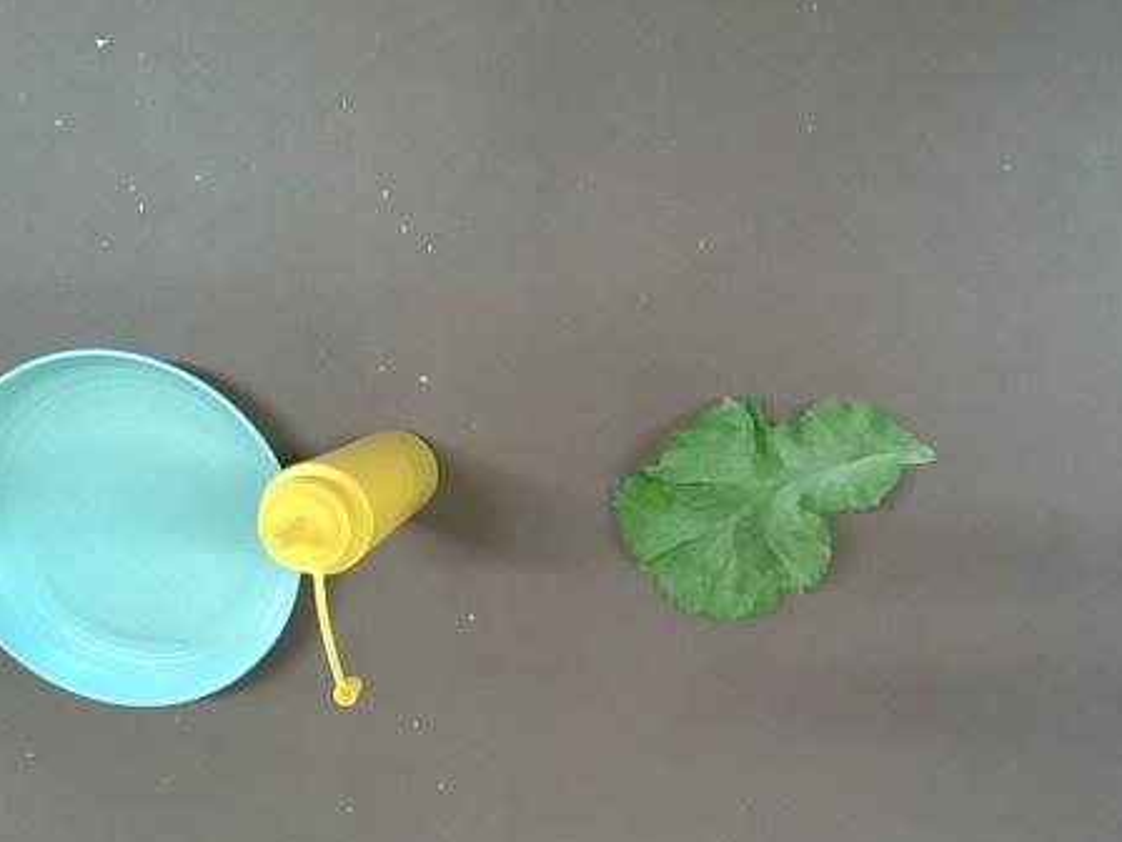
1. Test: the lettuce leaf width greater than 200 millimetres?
No.
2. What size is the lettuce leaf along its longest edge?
146 millimetres.
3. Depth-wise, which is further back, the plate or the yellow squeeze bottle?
The plate.
